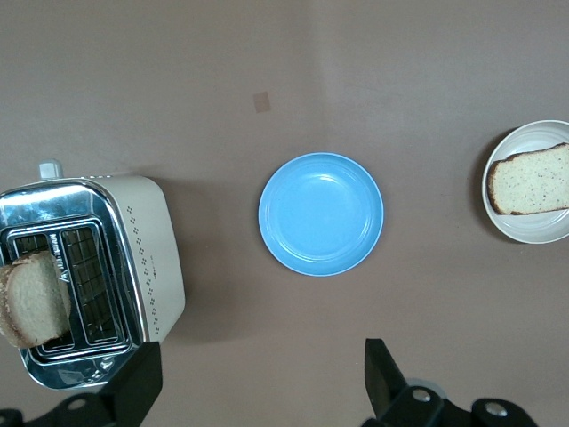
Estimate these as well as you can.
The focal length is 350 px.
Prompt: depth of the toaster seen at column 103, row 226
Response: approx. 38.3 centimetres

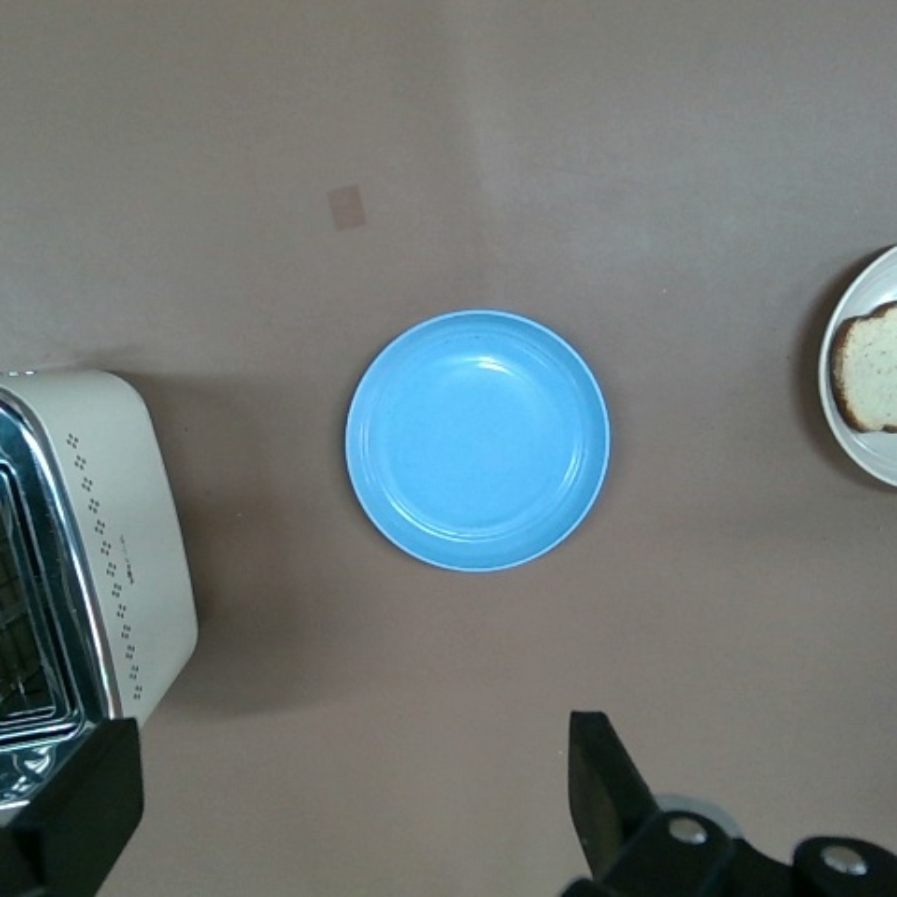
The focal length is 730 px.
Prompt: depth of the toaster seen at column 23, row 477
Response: approx. 38.7 centimetres

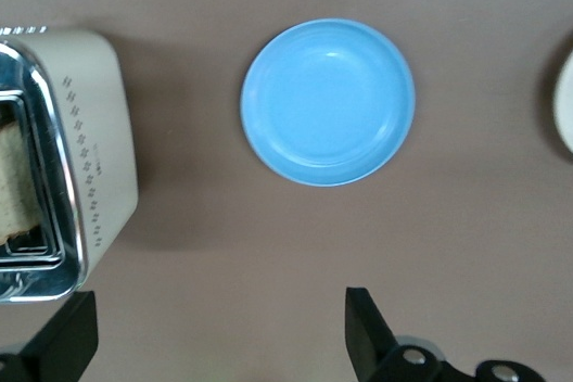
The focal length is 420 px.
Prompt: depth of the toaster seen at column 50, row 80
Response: approx. 34.6 centimetres

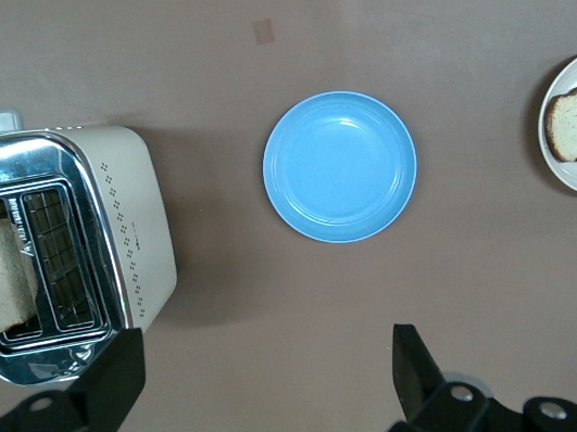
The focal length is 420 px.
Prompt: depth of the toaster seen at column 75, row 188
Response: approx. 38.7 centimetres

